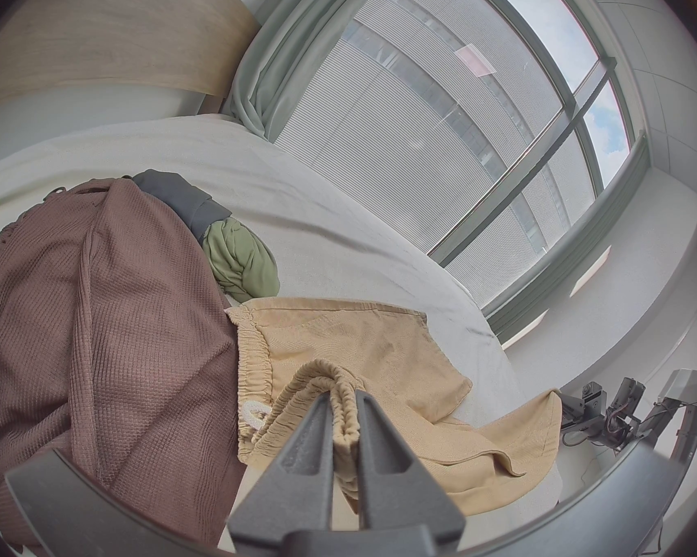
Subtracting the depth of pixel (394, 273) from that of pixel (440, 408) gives -356 millimeters.
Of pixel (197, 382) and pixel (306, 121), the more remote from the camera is pixel (306, 121).
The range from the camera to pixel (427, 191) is 1244 millimeters.
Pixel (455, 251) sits 1383 millimeters from the camera.
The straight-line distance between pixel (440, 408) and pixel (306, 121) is 1299 millimeters.
